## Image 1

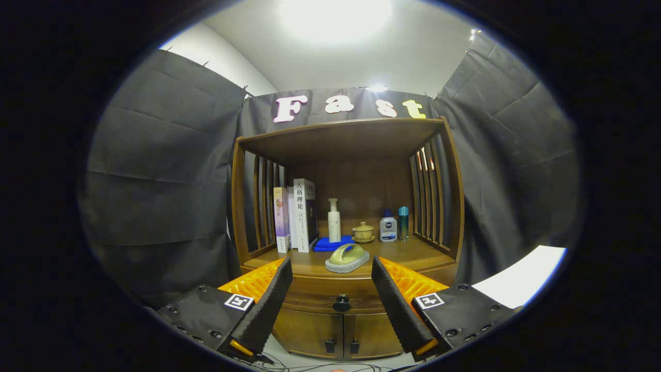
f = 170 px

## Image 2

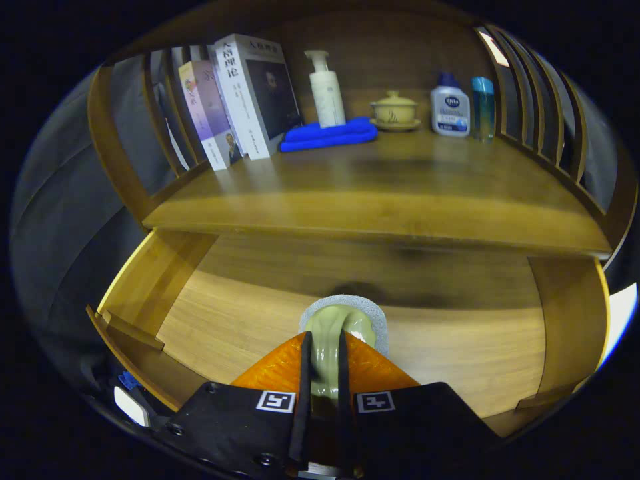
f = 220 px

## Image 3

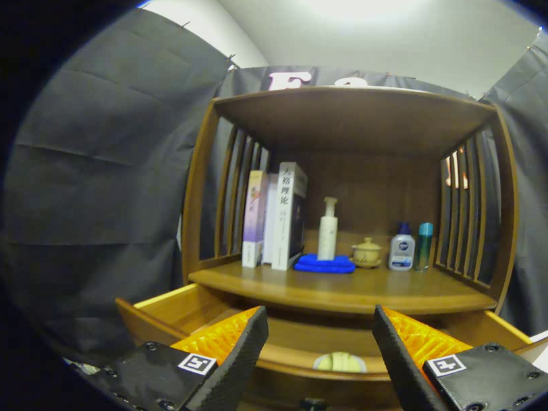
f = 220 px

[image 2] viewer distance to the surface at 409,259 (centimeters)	23.6
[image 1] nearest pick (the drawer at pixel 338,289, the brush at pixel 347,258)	drawer
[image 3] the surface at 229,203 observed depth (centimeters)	51.1
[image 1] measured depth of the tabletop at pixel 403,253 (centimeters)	43.0
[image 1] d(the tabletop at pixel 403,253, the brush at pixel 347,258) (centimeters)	18.2
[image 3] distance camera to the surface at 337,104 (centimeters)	36.4
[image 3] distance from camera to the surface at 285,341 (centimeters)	30.8
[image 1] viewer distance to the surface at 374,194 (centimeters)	67.8
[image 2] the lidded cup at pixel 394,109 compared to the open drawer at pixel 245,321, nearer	open drawer
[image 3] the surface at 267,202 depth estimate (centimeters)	51.6
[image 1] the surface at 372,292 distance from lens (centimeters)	30.5
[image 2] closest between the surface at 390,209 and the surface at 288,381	surface at 288,381
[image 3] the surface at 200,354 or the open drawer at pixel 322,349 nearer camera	surface at 200,354
